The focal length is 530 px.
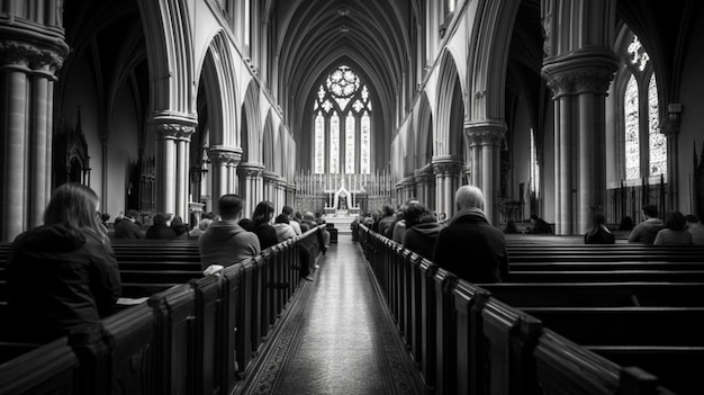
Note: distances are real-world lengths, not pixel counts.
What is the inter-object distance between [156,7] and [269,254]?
8015mm

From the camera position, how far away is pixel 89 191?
7.78ft

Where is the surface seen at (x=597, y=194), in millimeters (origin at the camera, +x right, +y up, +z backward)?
(3892, 53, -8328)

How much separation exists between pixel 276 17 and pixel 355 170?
13.1 meters

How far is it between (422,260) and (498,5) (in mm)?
10097

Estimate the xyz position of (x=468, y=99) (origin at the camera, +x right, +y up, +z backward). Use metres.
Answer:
(3.14, 2.64, -14.20)

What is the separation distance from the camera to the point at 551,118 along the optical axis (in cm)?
2077

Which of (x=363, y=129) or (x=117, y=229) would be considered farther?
(x=363, y=129)

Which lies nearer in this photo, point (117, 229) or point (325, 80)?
point (117, 229)

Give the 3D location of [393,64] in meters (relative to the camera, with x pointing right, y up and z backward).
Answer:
(2.53, 8.17, -32.38)

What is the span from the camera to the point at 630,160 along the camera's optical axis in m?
17.1

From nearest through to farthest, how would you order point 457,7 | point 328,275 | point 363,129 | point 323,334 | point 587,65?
point 323,334 < point 587,65 < point 328,275 < point 457,7 < point 363,129

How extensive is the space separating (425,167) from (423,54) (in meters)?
4.92

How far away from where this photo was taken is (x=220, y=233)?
4293 millimetres

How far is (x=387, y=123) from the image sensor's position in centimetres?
3694

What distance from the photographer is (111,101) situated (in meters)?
19.0

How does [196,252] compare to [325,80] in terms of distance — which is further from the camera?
[325,80]

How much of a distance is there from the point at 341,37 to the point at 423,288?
32.9 metres

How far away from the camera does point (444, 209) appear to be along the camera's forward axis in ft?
63.9

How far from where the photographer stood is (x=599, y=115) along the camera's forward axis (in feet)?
27.5

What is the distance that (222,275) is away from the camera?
127 inches

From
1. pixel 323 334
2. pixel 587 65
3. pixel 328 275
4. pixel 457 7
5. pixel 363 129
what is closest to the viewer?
pixel 323 334

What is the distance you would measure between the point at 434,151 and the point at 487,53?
6956 millimetres
